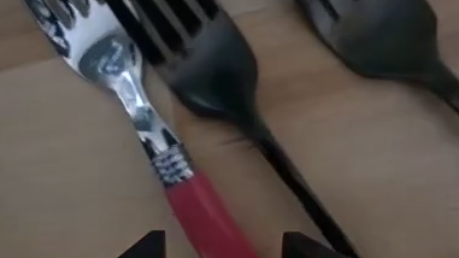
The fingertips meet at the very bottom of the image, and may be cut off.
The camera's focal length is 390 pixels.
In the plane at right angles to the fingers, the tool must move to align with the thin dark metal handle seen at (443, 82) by 5.8 cm right and 4.5 cm up.
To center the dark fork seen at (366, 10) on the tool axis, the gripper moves 3.7 cm right and 6.4 cm up.
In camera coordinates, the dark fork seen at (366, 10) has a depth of 10.6 cm.
